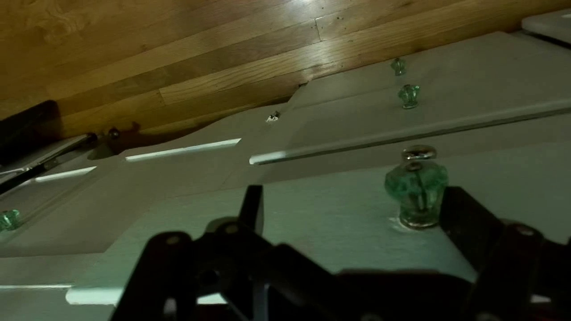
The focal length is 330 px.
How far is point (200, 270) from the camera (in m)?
0.11
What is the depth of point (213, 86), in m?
0.95
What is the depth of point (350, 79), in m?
0.71
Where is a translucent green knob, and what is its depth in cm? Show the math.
Pixel: (409, 90)
Opposite edges: (406, 108), (409, 85)
Size in pixels = √((409 - 406)² + (108 - 85)²) = 23 px
Actual size ≈ 3.2 cm
Depth = focal length · actual size / size in pixels = 330 · 3.2 / 23 = 45.9 cm
